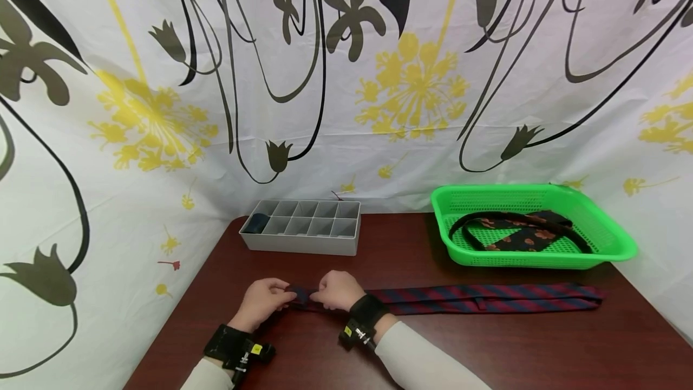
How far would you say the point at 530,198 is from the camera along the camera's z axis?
2.313 feet

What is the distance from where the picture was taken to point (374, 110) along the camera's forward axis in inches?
22.36

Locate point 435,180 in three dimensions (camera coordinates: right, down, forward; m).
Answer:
(0.252, -0.046, 0.704)

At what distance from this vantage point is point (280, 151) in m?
0.643

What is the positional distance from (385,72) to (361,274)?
0.504m

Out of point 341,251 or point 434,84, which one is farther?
point 341,251

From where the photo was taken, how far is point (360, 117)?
1.906 feet

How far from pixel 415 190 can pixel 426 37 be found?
1.326 feet

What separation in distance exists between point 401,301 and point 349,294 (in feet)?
0.437

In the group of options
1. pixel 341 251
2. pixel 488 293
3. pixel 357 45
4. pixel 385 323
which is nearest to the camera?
pixel 385 323

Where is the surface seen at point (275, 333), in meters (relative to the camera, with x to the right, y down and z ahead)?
(-0.137, 0.305, 0.506)

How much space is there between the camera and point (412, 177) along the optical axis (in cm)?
69.7

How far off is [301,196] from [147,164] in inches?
14.51

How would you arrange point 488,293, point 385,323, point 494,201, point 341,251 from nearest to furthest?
point 385,323, point 488,293, point 341,251, point 494,201

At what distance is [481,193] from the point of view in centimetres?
72.4

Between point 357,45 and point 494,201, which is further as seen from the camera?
point 494,201

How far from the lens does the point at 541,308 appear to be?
1.652ft

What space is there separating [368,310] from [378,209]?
0.382 m

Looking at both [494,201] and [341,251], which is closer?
[341,251]

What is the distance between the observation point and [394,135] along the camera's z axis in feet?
2.002

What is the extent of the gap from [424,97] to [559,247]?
52.2 centimetres

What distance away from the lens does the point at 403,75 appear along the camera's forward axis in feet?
1.679

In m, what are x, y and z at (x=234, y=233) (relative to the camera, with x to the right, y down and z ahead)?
(-0.329, 0.130, 0.763)
